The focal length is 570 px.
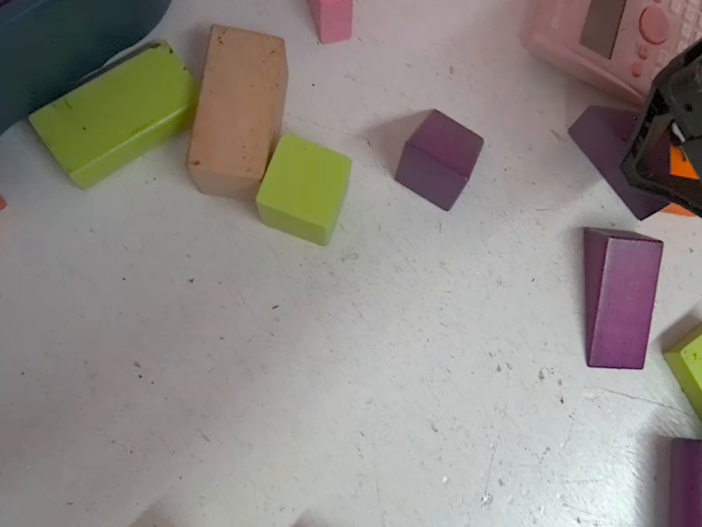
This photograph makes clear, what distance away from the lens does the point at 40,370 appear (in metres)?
0.238

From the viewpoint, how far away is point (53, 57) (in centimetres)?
22.7

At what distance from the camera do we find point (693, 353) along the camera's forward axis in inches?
9.27

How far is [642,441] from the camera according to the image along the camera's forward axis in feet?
0.790

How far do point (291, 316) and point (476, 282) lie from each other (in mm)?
82

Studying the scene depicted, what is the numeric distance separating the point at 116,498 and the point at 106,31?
0.164 meters

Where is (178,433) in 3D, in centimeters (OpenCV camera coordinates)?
(-6.3, 6.1, 23.6)

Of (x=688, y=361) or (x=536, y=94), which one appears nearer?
(x=688, y=361)

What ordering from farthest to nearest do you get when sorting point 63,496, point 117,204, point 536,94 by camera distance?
point 536,94
point 117,204
point 63,496

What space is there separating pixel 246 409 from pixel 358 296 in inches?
2.41

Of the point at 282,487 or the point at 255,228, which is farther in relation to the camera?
the point at 255,228

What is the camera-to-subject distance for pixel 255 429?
9.32 inches

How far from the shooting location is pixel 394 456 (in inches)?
9.31

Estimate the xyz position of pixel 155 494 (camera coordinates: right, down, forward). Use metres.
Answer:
(-0.070, 0.080, 0.231)

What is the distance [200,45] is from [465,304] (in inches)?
6.30

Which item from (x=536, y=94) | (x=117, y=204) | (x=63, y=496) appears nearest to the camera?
(x=63, y=496)

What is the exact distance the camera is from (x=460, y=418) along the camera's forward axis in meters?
0.240

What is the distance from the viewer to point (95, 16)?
0.734 feet

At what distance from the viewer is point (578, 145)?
0.267 meters

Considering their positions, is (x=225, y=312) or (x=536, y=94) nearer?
(x=225, y=312)

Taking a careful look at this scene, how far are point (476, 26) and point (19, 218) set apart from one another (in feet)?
0.705

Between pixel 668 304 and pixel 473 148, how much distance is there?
4.80 inches

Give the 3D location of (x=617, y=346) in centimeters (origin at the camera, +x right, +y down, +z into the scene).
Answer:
(12.3, 3.6, 24.3)
